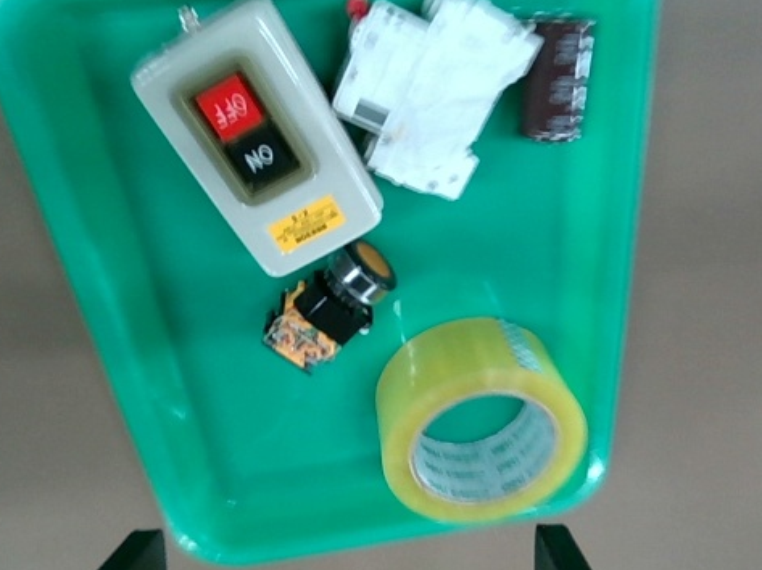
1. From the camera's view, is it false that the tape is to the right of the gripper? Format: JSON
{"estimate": "no"}
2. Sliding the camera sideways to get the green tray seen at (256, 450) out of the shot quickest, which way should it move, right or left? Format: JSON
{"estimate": "right"}
